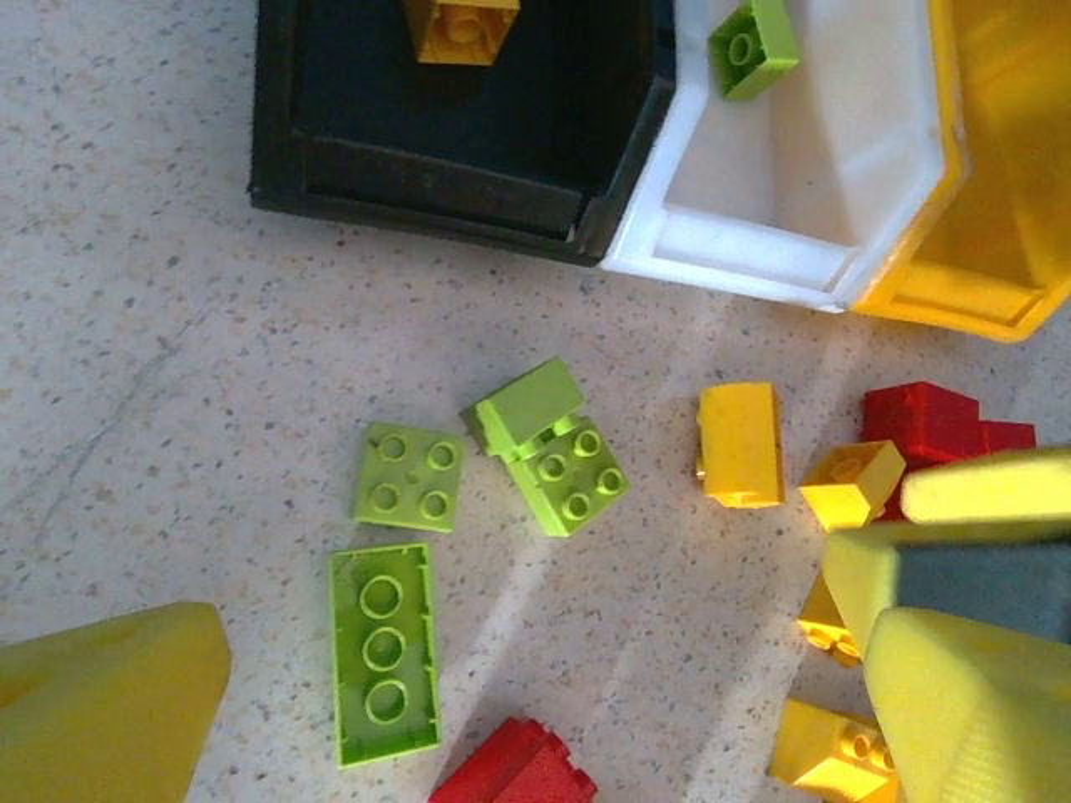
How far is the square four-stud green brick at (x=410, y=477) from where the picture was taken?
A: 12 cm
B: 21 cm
B
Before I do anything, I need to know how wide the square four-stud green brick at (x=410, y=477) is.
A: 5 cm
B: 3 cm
B
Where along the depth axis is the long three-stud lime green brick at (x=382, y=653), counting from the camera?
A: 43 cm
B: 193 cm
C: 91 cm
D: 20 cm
D
